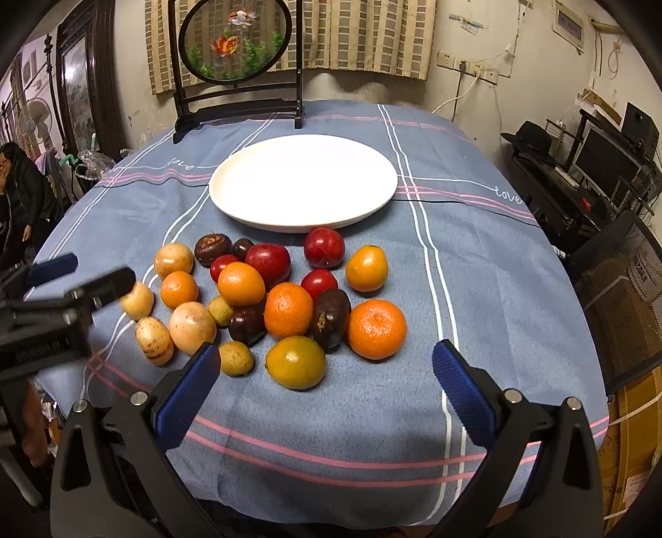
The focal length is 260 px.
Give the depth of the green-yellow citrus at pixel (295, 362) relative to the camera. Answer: 158 mm
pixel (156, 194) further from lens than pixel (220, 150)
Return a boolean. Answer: False
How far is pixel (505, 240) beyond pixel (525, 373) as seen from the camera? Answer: 109 mm
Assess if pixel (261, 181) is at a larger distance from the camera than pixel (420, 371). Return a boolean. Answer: True
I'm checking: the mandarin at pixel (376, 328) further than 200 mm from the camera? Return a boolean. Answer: False
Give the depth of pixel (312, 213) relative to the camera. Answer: 303 mm
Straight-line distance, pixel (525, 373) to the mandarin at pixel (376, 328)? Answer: 159 mm
